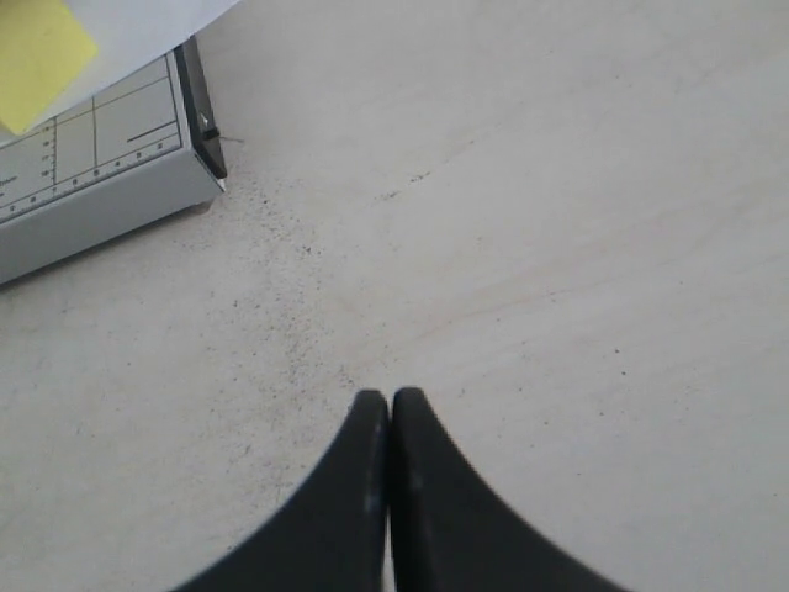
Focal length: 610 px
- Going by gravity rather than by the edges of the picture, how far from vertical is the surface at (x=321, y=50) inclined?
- 90 degrees
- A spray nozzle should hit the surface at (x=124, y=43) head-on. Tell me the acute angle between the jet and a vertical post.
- 0 degrees
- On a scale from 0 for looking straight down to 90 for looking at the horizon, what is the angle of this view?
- 31 degrees
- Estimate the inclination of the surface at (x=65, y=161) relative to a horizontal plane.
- 0 degrees
